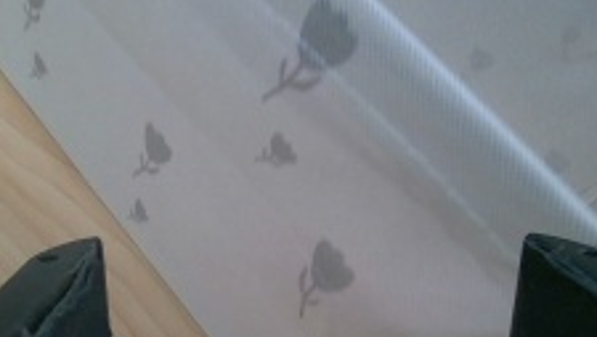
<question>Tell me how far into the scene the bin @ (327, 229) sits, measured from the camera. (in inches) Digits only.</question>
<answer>7.5</answer>
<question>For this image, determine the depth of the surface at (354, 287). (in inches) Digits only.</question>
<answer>7.5</answer>
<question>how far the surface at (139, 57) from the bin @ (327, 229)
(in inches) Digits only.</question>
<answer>4.0</answer>
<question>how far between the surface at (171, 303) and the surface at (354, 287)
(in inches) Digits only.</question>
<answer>5.2</answer>
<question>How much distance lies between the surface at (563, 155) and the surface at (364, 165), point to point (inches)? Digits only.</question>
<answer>11.9</answer>
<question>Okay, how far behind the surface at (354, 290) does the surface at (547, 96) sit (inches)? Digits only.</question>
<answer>8.8</answer>
